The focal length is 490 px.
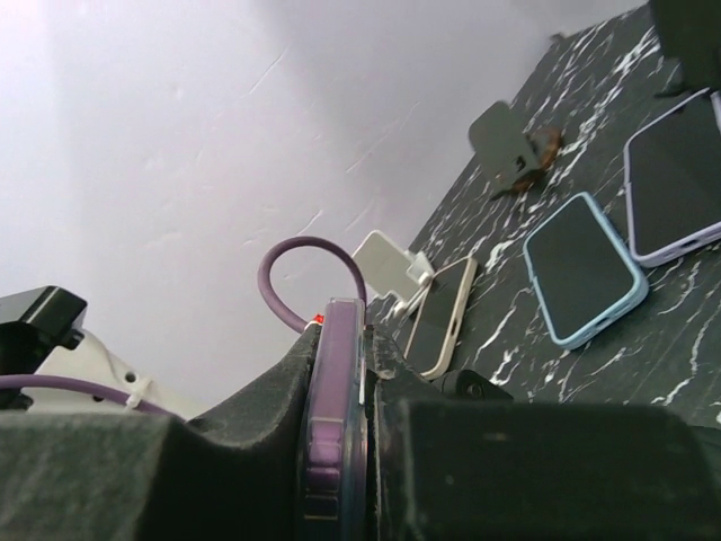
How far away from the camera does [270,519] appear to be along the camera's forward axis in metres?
0.052

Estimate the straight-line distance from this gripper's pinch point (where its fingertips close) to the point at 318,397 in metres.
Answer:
0.062

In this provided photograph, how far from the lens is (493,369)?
416 millimetres

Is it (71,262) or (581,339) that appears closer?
(581,339)

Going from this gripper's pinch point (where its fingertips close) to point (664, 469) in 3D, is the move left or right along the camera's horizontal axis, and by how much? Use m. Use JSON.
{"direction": "right", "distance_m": 0.025}

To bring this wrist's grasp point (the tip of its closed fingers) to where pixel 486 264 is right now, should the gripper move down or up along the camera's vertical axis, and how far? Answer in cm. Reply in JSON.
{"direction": "up", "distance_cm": 2.6}

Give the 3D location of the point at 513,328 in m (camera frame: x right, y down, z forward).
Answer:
(0.134, 0.051, 0.425)

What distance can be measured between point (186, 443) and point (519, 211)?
54.1 centimetres

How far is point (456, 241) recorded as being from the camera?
631 millimetres

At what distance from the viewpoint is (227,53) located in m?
0.721

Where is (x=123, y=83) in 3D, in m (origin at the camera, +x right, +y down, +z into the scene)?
(-0.340, -0.267, 0.706)

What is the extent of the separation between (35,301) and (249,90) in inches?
19.52

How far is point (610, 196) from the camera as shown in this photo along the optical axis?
1.362 ft

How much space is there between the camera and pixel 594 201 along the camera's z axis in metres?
0.414

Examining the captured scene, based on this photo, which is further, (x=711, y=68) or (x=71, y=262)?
(x=71, y=262)

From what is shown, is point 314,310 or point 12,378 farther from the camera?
point 314,310

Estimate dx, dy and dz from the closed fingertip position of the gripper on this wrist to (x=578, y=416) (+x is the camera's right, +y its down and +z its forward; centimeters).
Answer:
(2.0, -0.9, -11.5)

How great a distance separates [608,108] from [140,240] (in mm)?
657

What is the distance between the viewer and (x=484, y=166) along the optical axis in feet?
1.910

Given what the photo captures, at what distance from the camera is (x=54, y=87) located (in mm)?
691

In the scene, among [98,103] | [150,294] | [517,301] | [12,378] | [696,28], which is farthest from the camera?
[150,294]

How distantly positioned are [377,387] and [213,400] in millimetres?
797

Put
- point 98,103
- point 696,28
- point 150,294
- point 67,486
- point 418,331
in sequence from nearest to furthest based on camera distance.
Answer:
point 67,486, point 696,28, point 418,331, point 98,103, point 150,294

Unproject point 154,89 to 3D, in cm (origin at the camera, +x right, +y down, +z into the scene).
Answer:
(-29.8, -26.2, 71.4)

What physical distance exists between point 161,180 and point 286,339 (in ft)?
1.041

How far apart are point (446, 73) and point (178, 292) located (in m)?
0.552

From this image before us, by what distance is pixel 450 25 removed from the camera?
2.525ft
